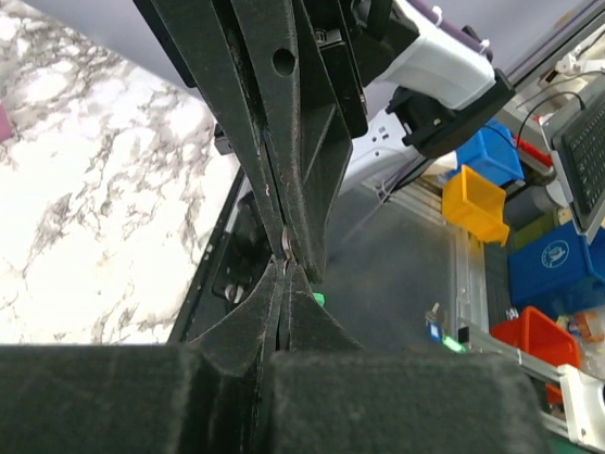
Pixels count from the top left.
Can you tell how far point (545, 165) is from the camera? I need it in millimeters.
1366

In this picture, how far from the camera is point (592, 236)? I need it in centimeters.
62.9

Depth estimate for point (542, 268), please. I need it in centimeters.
221.2

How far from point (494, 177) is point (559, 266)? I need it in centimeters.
138.5

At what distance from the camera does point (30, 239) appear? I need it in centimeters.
55.4

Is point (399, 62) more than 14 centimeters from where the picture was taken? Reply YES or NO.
YES

